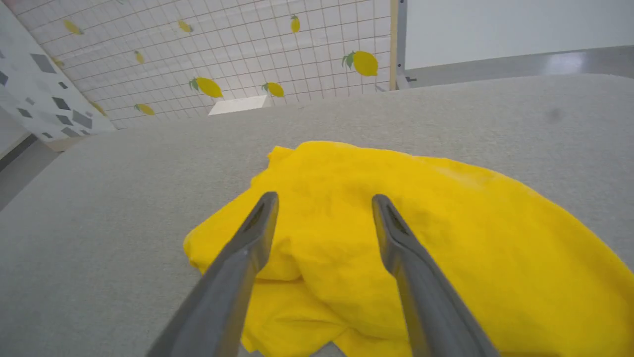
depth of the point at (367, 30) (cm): 74.6
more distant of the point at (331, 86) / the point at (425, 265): point at (331, 86)
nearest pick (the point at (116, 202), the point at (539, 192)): point at (539, 192)
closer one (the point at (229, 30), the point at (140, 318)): point at (140, 318)
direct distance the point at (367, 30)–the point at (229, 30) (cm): 44.5
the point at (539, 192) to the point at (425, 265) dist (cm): 21.2
